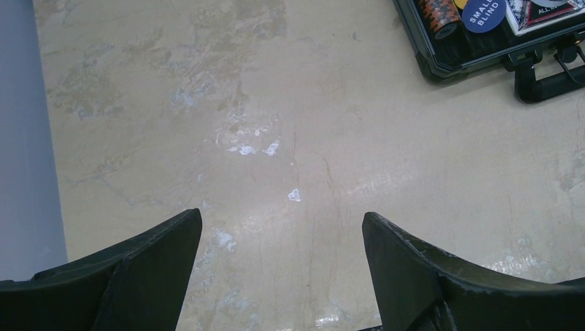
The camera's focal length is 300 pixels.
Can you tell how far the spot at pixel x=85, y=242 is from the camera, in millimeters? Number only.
421

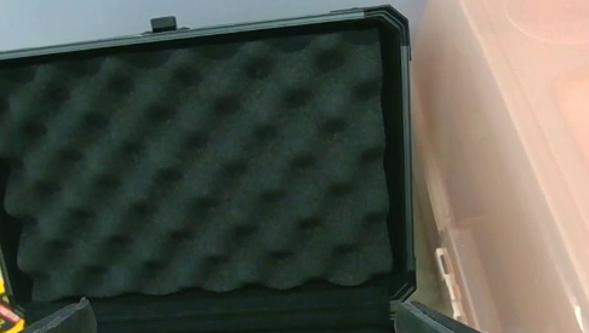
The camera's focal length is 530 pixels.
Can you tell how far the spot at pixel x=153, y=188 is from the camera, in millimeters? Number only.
393

